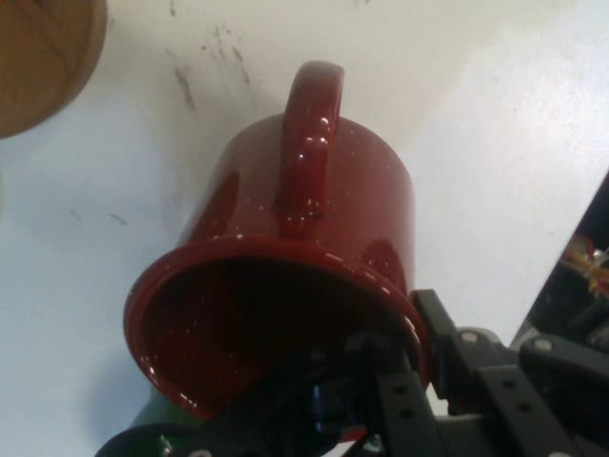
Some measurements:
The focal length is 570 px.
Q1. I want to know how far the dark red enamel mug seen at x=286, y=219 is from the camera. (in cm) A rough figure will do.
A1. 15 centimetres.

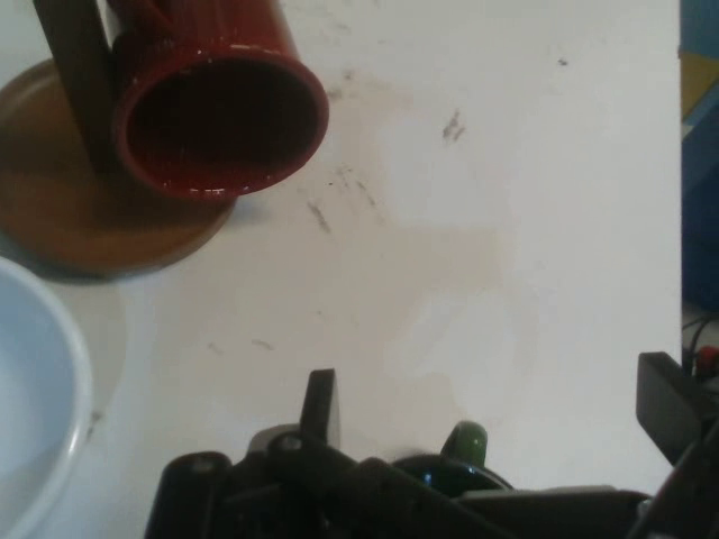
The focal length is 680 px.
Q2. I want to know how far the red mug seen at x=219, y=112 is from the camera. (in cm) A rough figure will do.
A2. 37 centimetres.

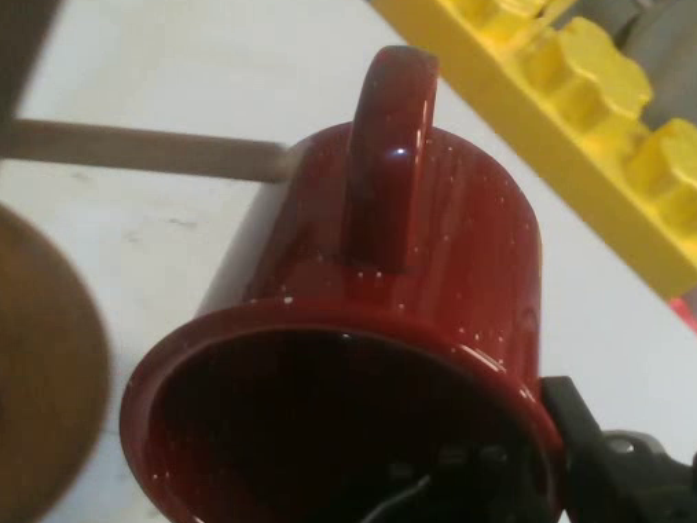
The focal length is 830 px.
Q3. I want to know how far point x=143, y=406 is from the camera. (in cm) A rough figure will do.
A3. 16 centimetres.

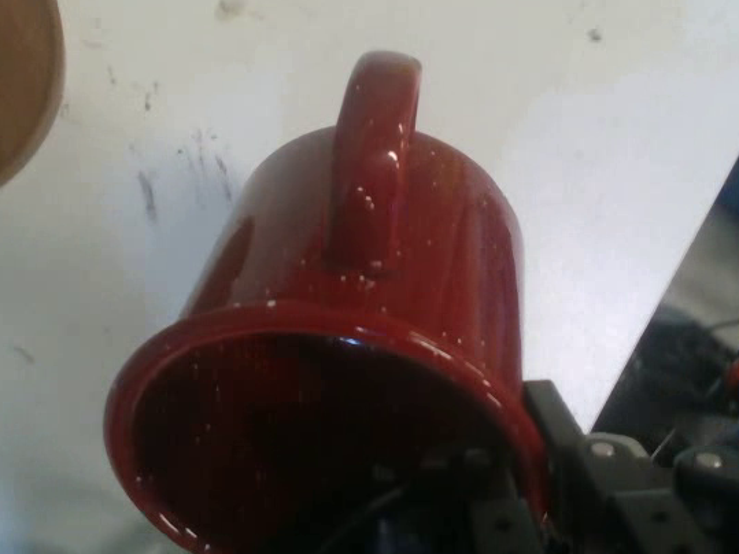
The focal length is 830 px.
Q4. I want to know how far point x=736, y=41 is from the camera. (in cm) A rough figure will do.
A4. 40 centimetres.

